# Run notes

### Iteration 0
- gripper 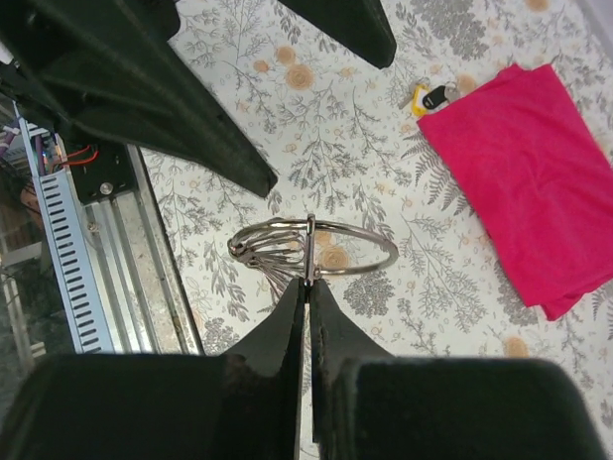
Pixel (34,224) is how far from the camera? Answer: approximately 47.3 cm
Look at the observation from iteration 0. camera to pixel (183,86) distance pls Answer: approximately 10.9 cm
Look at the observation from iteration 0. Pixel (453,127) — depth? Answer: approximately 52.3 cm

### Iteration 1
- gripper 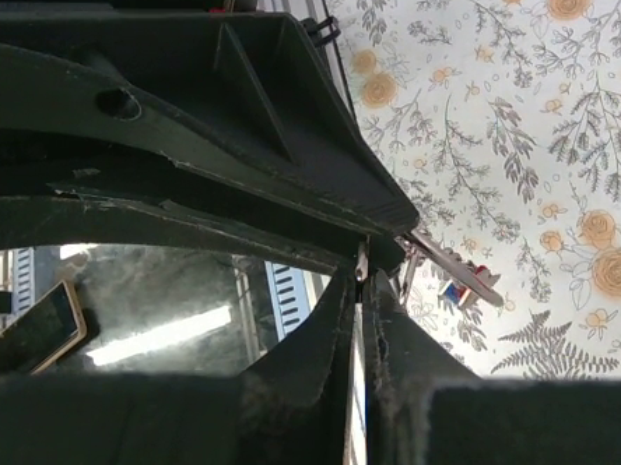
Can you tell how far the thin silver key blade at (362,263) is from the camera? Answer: approximately 14.8 cm
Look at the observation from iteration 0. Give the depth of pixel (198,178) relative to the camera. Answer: approximately 49.9 cm
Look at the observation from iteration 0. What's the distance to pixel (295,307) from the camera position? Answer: approximately 10.7 cm
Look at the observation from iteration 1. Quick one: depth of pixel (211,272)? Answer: approximately 61.4 cm
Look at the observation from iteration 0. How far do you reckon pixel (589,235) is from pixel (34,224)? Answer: approximately 70.6 cm
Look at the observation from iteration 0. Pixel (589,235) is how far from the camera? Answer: approximately 50.2 cm
